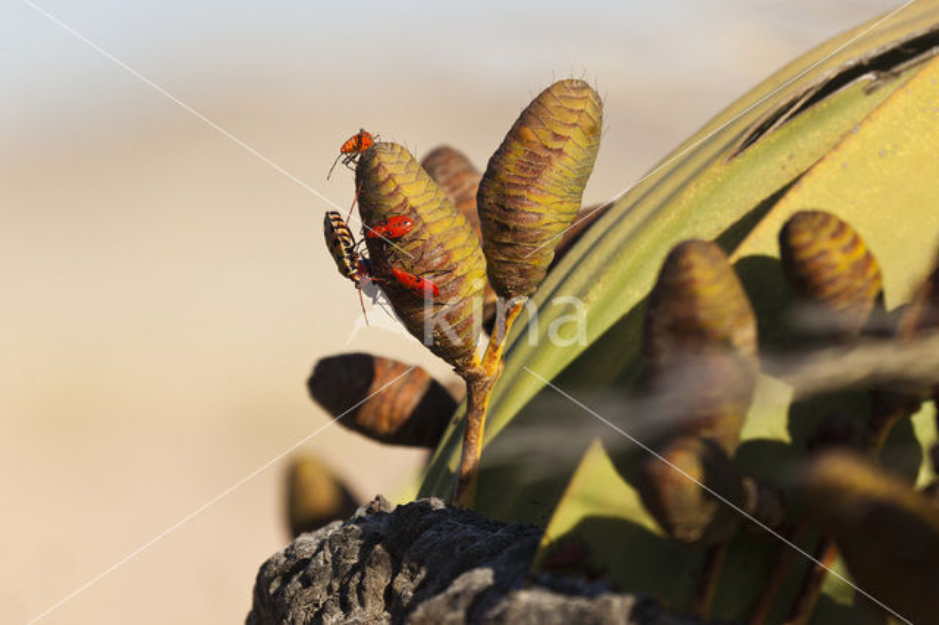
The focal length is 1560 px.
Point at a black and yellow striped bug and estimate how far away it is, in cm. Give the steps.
Pixel: (345, 253)
Opposite edges: (329, 212), (367, 322)
Size in the image = √((367 - 329)² + (322 - 212)²) = 116 px
Physical size ≈ 2.4 cm
Distance = focal length × physical size / size in the image = 1560 × 2.4 / 116 = 32.3 cm
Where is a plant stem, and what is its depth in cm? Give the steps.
Pixel: (481, 402)
Opposite edges: (457, 506), (512, 300)
Size in the image = √((512 - 457)² + (506 - 300)²) = 213 px
Physical size ≈ 4.1 cm
Distance = focal length × physical size / size in the image = 1560 × 4.1 / 213 = 30.0 cm
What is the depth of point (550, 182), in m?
0.273
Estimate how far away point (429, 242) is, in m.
0.268
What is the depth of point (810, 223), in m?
0.234
